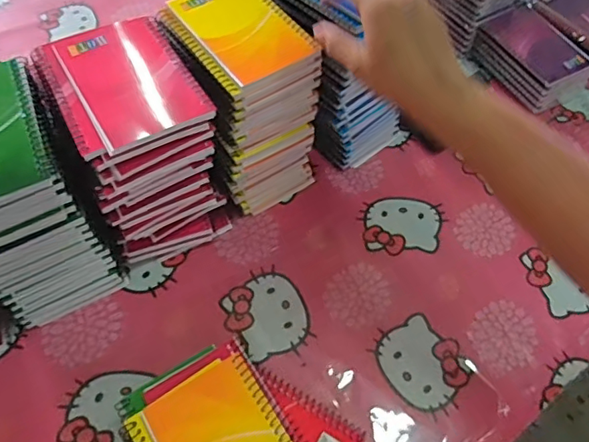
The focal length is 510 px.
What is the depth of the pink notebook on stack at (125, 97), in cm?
41.0
